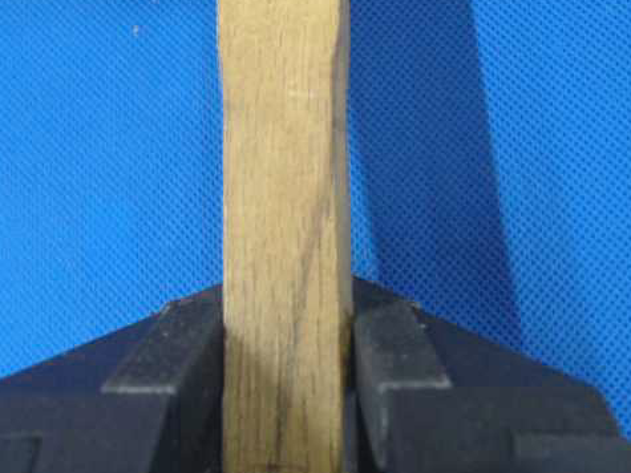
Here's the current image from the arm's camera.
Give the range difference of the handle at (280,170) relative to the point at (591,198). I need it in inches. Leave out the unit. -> -1.6
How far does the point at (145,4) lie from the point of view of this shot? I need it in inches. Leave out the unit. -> 6.9
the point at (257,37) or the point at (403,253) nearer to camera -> point at (257,37)
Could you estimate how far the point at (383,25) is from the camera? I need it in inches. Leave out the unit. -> 6.6
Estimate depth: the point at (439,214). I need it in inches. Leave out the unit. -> 6.3
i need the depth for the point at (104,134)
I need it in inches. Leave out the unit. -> 6.7
